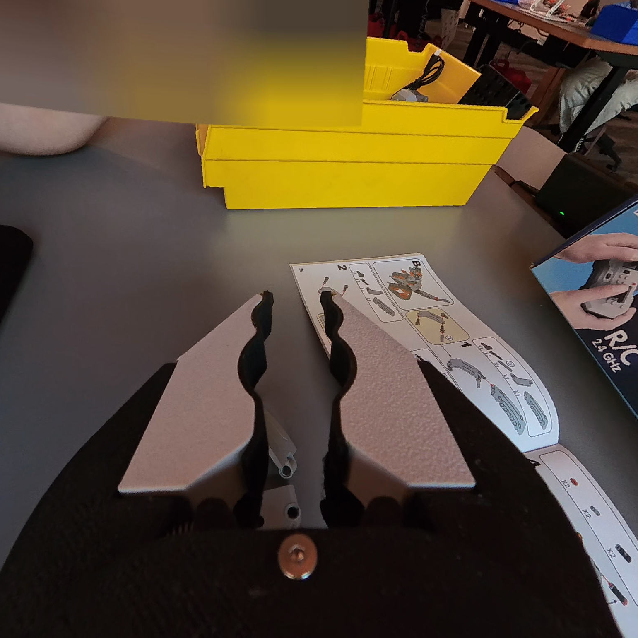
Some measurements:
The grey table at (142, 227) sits 280 mm from the camera.
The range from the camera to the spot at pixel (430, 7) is 2635 mm.
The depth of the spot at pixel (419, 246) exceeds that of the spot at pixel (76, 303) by 103 mm.
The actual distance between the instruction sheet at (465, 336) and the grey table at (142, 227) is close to 273 mm.
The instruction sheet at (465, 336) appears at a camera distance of 239 mm.
